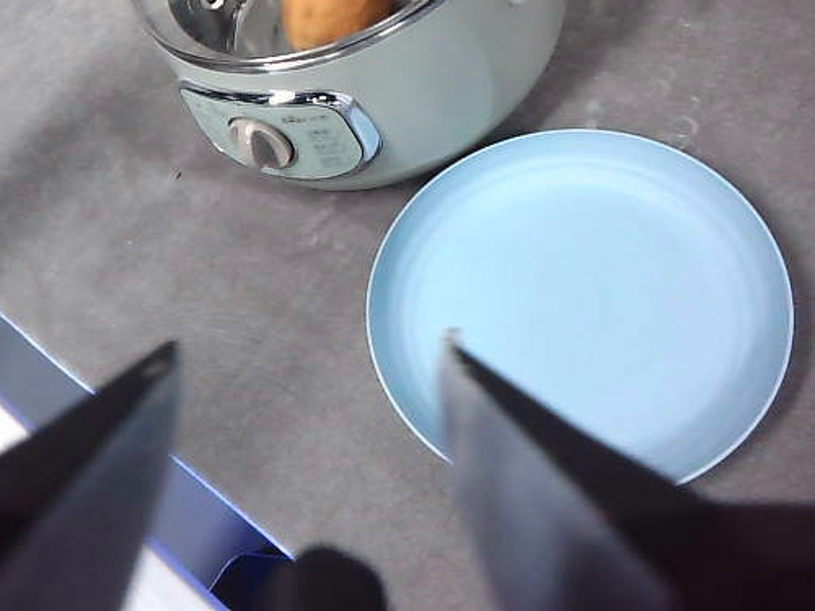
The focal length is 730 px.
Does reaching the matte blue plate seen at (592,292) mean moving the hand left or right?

It's right for the matte blue plate seen at (592,292).

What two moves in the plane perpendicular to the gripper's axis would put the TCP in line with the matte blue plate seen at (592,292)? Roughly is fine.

To center the matte blue plate seen at (592,292) on the tool axis, the gripper moves 15 centimeters to the right and 10 centimeters down.

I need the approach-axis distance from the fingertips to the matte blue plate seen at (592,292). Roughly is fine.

Roughly 23 centimeters ahead of the tips.

